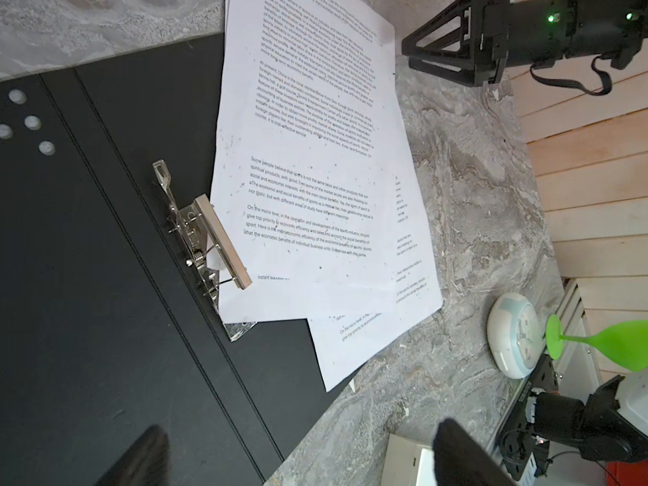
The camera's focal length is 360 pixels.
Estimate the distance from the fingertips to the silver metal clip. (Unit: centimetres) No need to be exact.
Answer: 18 centimetres
